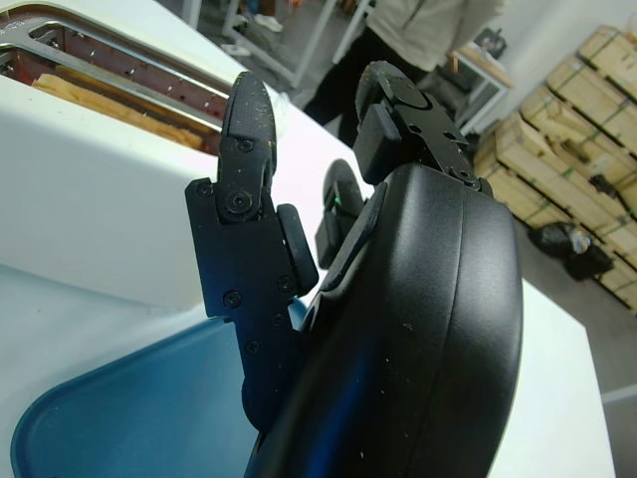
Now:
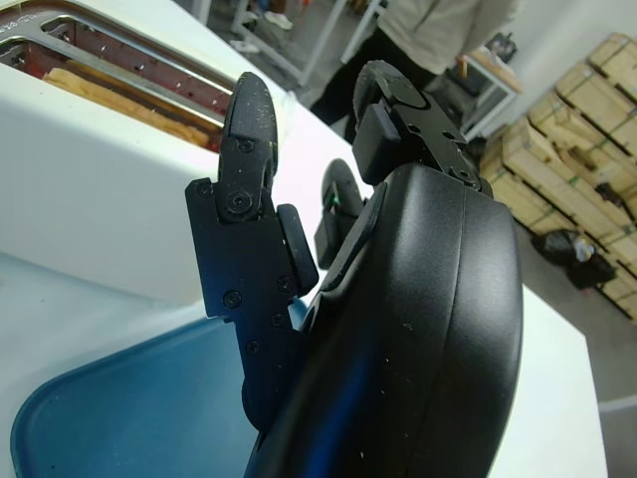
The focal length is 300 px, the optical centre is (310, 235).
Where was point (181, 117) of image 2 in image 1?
[173, 120]
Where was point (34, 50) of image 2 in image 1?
[23, 57]
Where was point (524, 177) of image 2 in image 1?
[518, 172]
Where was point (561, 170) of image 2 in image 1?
[555, 164]
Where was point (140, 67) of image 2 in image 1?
[131, 71]
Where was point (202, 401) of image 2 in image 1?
[204, 406]
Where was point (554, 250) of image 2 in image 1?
[551, 243]
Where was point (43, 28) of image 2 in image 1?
[31, 35]
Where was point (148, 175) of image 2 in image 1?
[142, 179]
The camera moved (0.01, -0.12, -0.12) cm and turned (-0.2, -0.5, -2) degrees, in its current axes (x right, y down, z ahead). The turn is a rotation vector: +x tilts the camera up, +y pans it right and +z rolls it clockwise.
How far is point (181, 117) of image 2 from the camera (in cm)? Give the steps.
Match in image 1: (173, 120)
Lens distortion: small
Corrected for the turn = (173, 120) rotated by (0.2, 0.5, 2) degrees = (180, 115)
Shift in y = 115 - 117 = -2 px, too small to triangulate
Depth by eye ≈ 19.8 cm
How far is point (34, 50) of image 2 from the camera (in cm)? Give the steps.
Match in image 1: (23, 57)
Lens distortion: too large to triangulate
Depth by eye ≈ 17.1 cm
